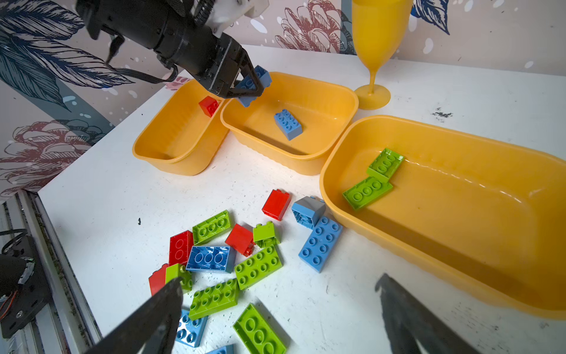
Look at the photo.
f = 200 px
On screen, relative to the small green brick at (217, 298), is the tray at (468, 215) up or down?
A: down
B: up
B: up
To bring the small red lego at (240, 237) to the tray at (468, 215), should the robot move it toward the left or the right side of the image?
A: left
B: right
B: right
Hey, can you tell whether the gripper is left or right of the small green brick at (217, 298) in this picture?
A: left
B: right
B: right
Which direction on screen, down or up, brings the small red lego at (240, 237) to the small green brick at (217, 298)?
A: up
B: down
B: down
